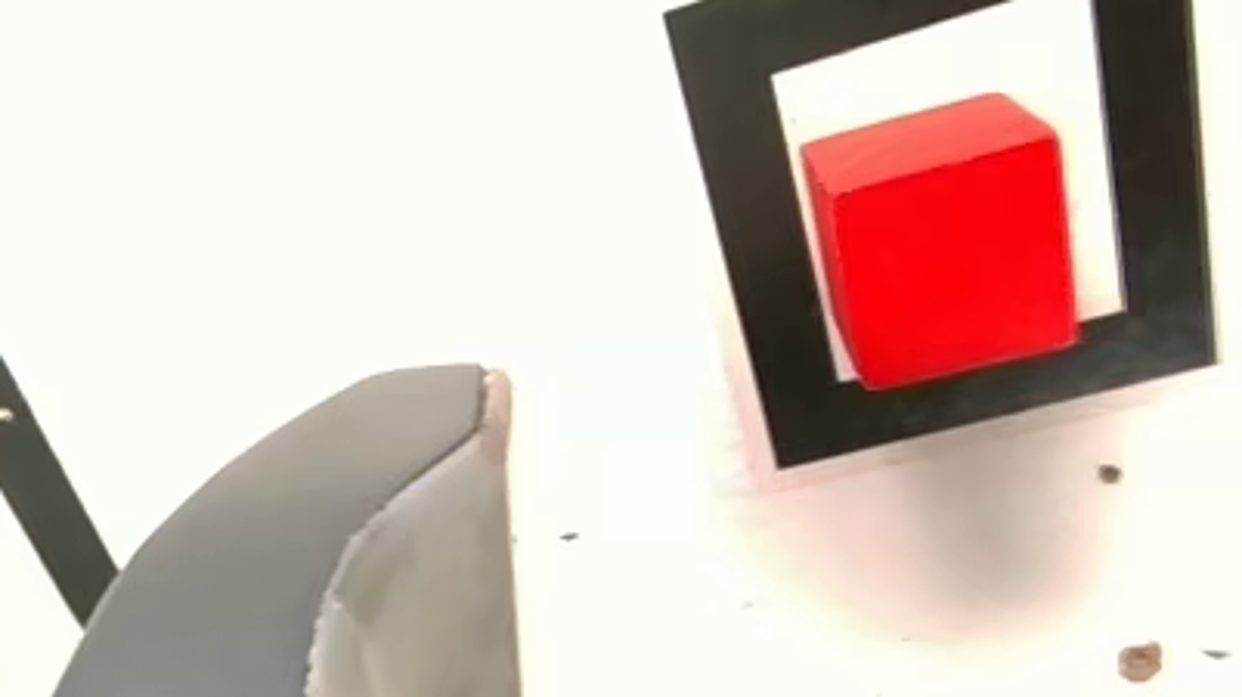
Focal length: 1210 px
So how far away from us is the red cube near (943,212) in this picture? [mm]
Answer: About 216mm.
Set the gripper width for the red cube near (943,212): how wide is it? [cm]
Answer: 4.3cm
